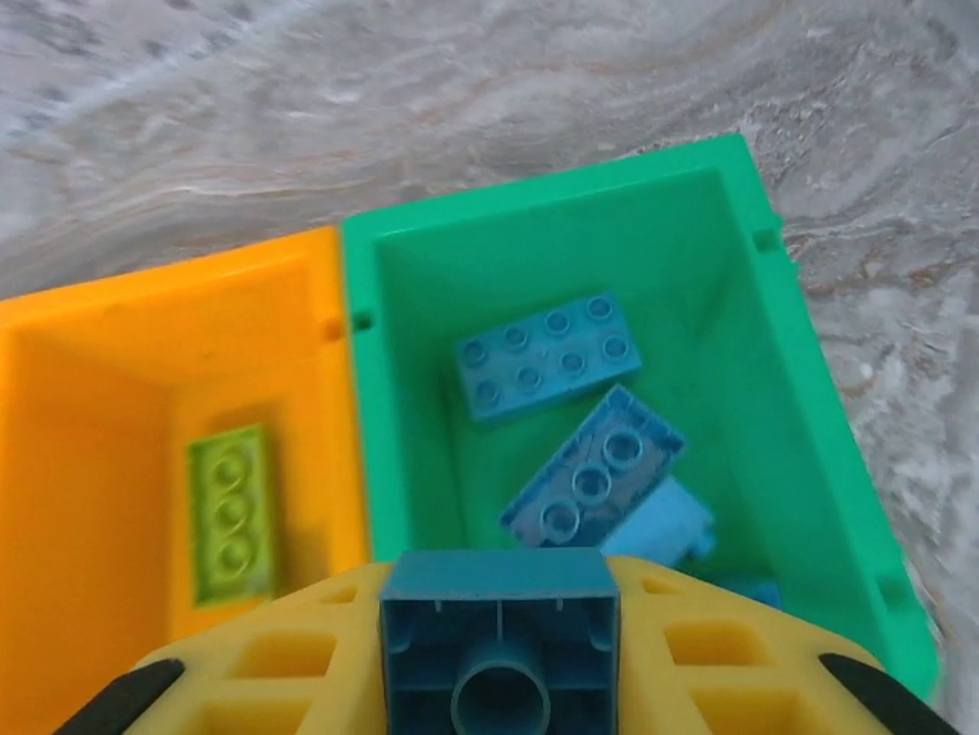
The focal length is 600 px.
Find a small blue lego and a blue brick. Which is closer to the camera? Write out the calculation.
Small blue lego: pixel (667, 529), depth ≈ 18.1 cm
Blue brick: pixel (542, 359), depth ≈ 21.7 cm
Compare the depths: 18.1 < 21.7
Closer to the camera: small blue lego
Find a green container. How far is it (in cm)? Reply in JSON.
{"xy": [670, 228], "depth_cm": 18.6}
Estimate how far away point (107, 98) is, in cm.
32.1
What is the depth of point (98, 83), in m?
0.332
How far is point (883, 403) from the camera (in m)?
0.215
